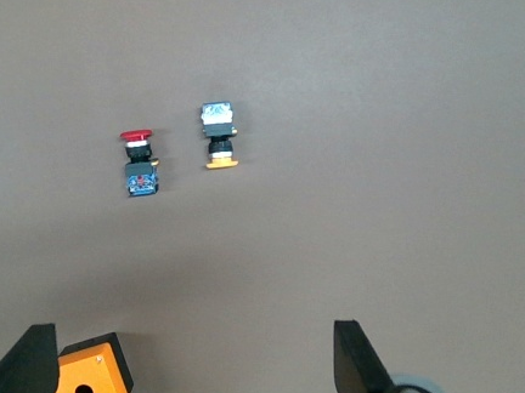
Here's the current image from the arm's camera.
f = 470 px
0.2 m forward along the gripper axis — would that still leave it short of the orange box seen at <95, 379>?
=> yes
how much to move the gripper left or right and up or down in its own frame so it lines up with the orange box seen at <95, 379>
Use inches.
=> The gripper should go 5.4 in to the left and 9.3 in down.
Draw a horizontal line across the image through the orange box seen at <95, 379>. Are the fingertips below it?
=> No.
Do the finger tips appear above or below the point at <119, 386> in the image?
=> The finger tips appear above the point at <119, 386> in the image.
